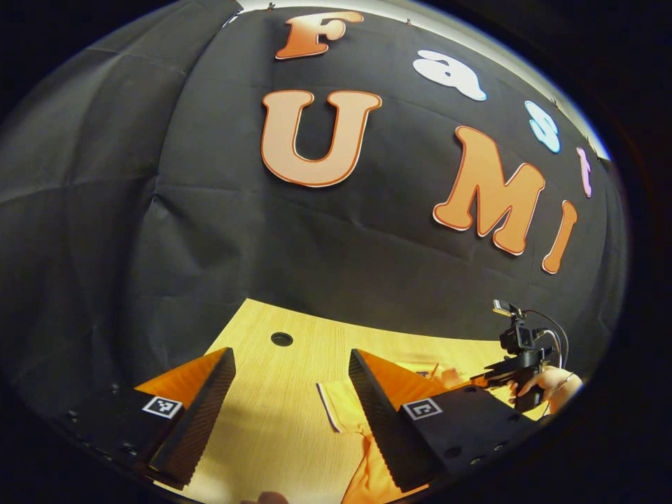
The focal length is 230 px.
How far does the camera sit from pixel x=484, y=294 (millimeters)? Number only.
588

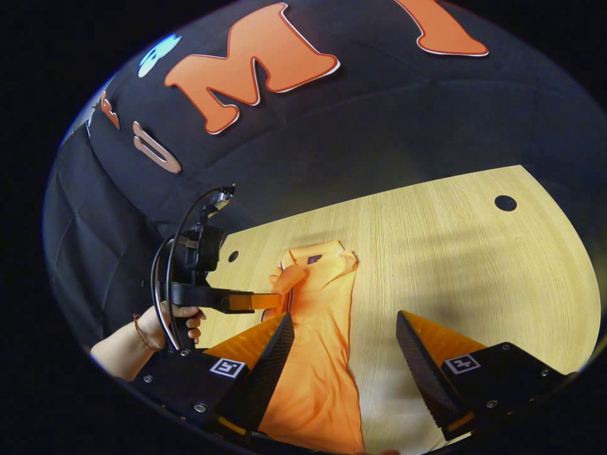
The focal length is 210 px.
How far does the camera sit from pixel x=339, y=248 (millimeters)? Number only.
448

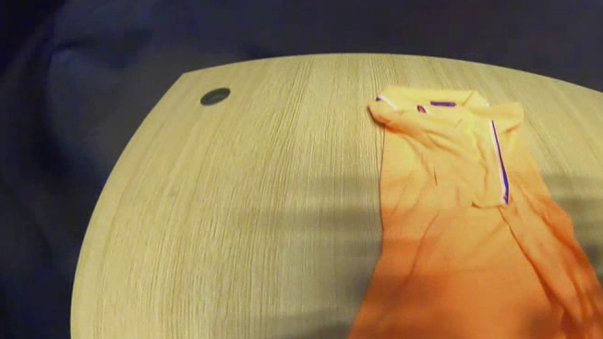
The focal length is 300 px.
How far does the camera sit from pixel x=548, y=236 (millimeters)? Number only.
230

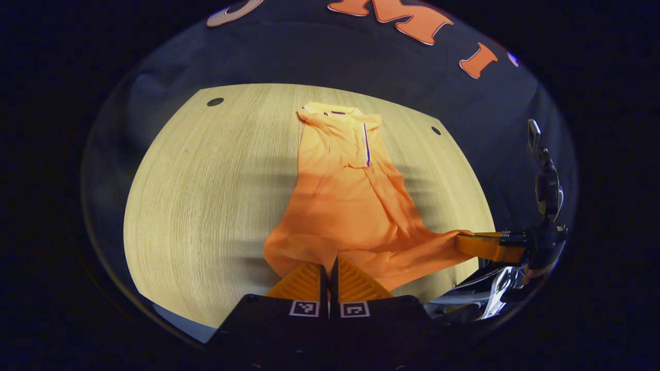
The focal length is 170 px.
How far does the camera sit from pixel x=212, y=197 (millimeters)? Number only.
245

